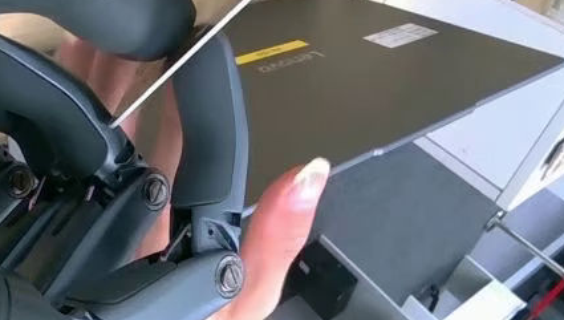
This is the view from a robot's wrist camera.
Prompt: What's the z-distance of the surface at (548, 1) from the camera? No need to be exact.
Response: 45 inches

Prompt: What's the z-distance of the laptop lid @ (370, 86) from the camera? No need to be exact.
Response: 16 inches

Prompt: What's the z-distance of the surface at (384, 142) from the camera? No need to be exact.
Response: 14 inches

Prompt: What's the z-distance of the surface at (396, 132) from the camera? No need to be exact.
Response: 14 inches

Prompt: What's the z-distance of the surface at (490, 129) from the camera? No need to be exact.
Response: 27 inches

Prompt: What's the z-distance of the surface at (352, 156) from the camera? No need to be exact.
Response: 13 inches

